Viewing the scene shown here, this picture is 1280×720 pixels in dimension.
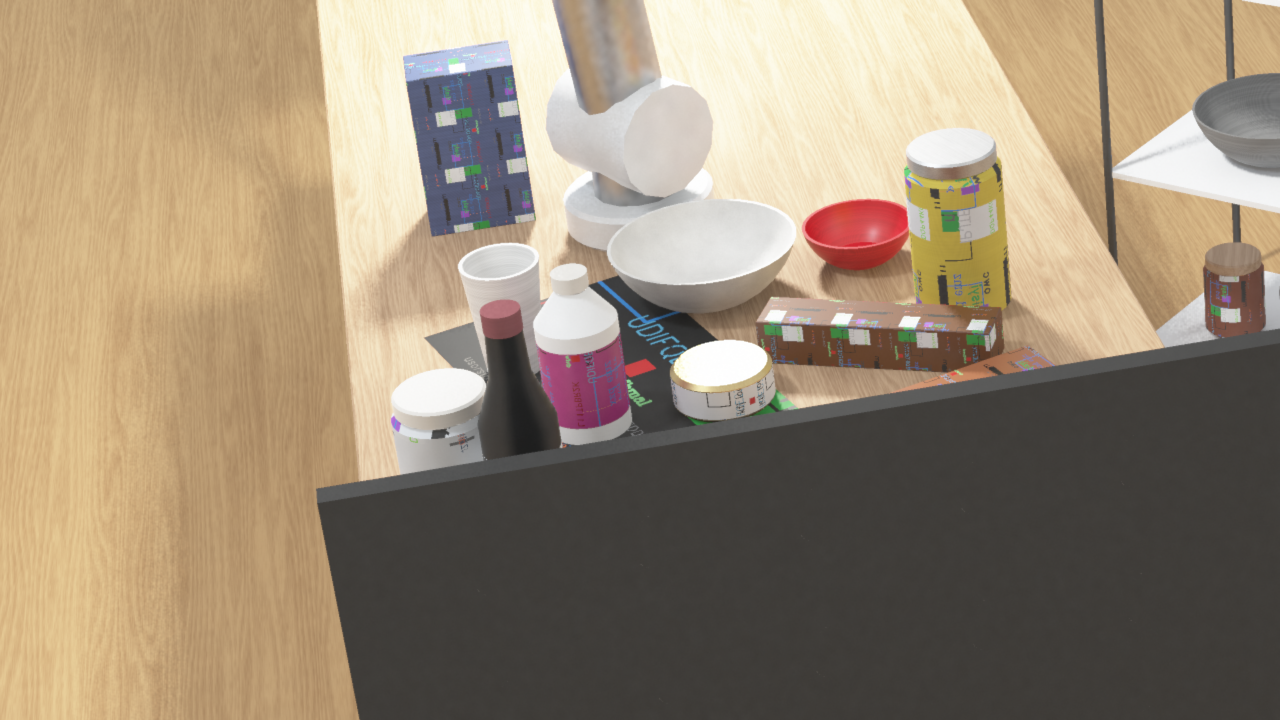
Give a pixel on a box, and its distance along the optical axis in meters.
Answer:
(469, 137), 2.983 meters

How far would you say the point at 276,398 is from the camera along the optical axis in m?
4.27

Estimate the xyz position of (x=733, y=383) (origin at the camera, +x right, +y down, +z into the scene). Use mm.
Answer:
(76, 19, 2629)

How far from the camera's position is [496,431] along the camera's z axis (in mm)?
2381

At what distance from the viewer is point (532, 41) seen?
11.228 feet

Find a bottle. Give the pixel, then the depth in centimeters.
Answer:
(582, 359), 260.3 centimeters

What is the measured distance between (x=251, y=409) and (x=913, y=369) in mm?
1737

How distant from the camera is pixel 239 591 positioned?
384.8 centimetres

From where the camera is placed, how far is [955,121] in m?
3.11

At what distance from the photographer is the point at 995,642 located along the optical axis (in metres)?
2.27

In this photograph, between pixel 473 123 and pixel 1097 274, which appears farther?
pixel 473 123

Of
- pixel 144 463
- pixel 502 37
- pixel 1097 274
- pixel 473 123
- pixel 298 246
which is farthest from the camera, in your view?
pixel 298 246

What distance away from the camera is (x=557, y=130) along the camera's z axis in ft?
9.70

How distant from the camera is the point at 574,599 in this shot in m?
2.21

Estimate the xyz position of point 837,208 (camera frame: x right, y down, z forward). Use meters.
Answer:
(0.177, -0.136, 2.901)

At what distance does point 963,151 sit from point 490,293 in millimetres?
413

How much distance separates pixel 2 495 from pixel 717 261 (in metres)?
1.54

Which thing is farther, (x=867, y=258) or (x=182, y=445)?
(x=182, y=445)

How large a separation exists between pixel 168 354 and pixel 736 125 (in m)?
1.48
